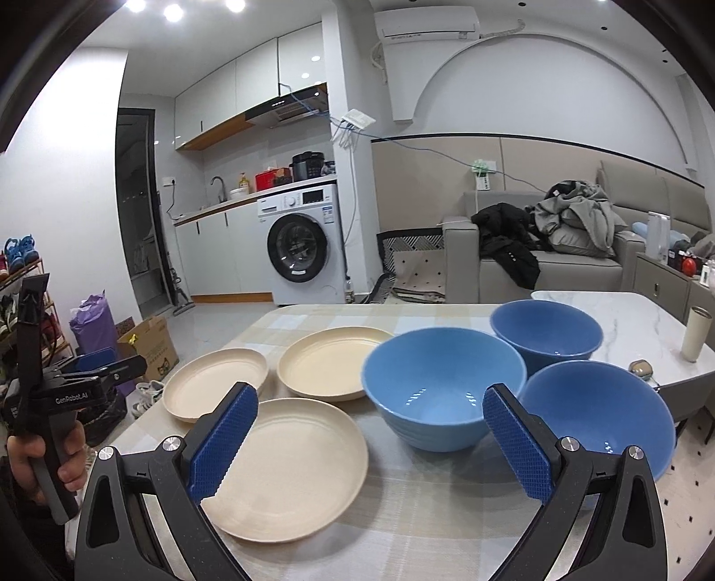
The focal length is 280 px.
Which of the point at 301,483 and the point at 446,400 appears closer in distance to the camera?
the point at 301,483

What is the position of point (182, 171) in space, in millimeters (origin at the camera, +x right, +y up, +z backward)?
(-2223, 1628, -2384)

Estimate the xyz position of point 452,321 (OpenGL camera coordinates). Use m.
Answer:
(0.180, -0.028, -0.577)

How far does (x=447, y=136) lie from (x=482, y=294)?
1455 millimetres

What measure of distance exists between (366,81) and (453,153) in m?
0.996

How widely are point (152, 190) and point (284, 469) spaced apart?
10.988 ft

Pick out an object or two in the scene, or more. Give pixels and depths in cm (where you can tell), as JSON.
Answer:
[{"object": "white cup", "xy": [695, 333]}, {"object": "sofa", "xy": [569, 277], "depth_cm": 134.4}]

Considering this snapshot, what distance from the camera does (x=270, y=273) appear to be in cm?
219.6

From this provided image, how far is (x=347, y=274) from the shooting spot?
2.066m

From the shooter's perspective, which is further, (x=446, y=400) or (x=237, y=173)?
(x=237, y=173)

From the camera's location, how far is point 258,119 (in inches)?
78.29

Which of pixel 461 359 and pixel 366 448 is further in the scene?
pixel 461 359

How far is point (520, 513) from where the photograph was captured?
0.587ft

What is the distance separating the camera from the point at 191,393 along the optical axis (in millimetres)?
402

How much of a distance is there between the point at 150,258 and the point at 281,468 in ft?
12.673

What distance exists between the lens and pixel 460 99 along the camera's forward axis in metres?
1.794

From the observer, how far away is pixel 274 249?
79.82 inches

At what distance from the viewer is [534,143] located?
1.743 metres
